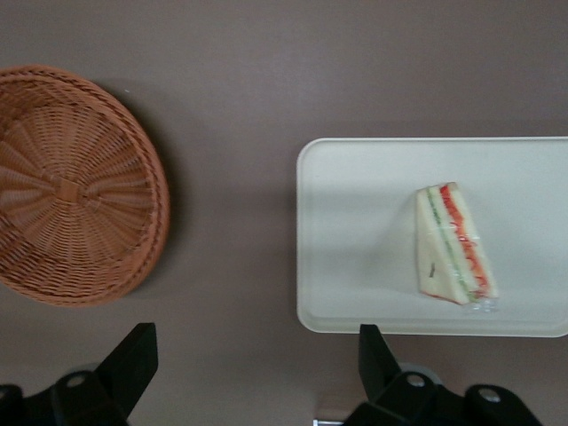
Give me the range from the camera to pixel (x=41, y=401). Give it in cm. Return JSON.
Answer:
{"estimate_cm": 10.2}
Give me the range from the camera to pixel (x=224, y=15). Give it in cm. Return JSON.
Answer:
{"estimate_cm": 39.6}
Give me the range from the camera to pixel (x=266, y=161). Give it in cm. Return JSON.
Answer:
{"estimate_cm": 43.6}
